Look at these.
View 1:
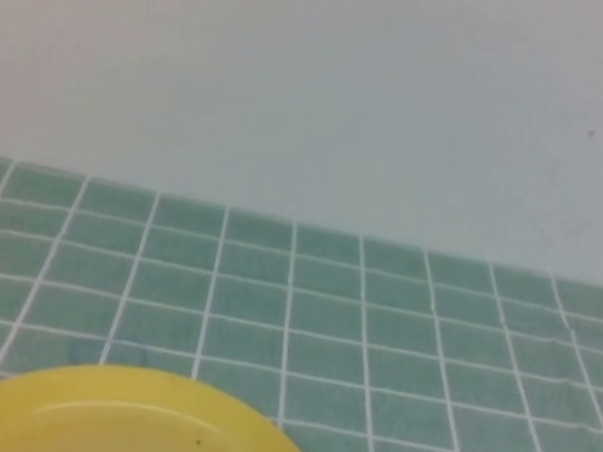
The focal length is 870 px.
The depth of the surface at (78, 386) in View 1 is 422 millimeters.
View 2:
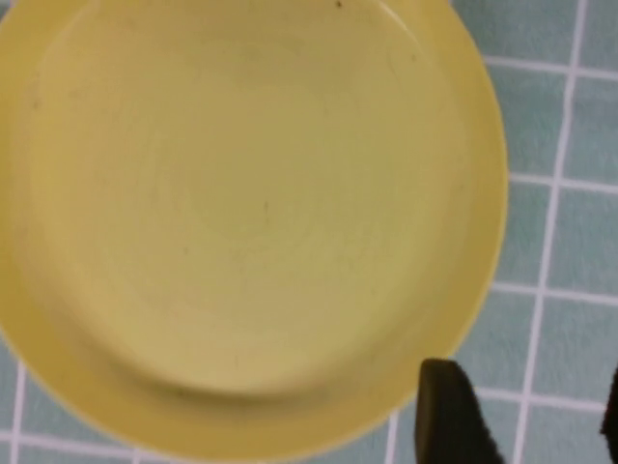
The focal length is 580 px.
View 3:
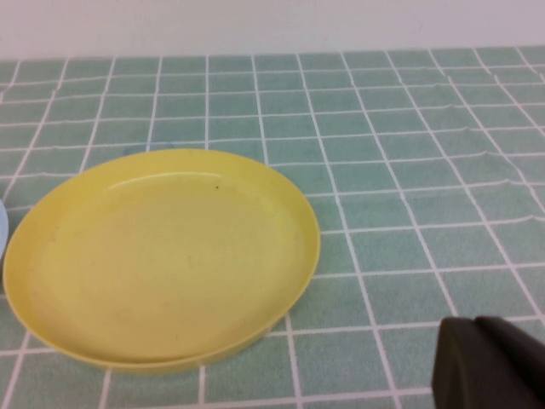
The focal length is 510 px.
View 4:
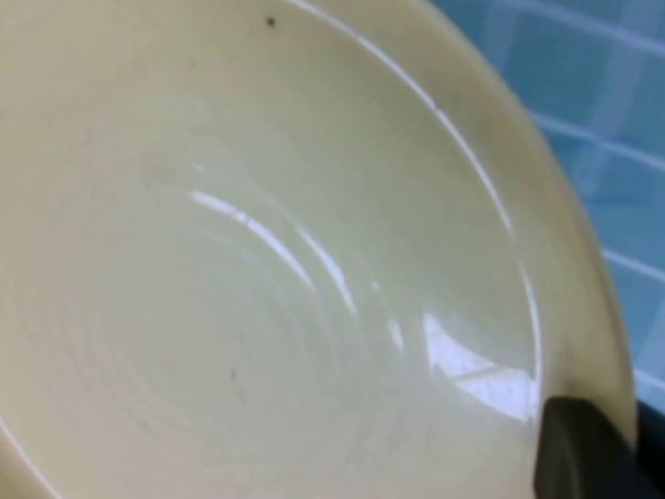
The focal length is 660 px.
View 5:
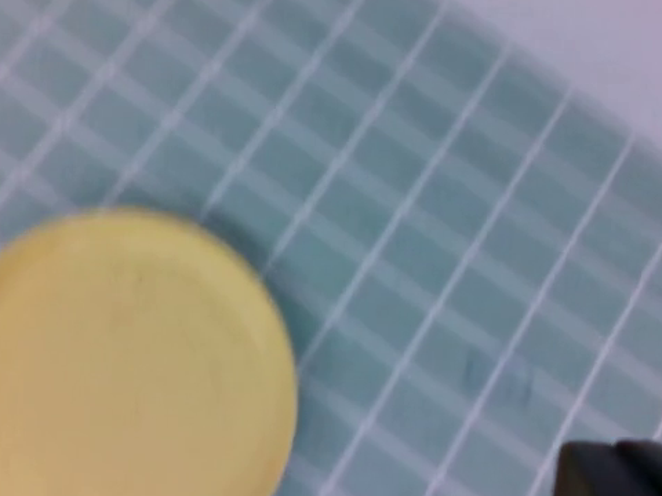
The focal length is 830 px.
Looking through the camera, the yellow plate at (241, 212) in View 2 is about 236 millimeters away.
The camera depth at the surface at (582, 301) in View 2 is 238 millimeters.
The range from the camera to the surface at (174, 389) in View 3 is 263 millimeters.
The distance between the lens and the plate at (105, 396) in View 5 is 438 millimeters.
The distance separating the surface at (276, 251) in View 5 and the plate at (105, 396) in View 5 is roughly 130 millimeters.
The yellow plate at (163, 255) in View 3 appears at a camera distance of 333 millimeters.
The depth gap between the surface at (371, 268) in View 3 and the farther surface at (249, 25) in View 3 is 218 millimeters.
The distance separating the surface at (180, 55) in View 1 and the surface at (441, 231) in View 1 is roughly 220 millimeters.
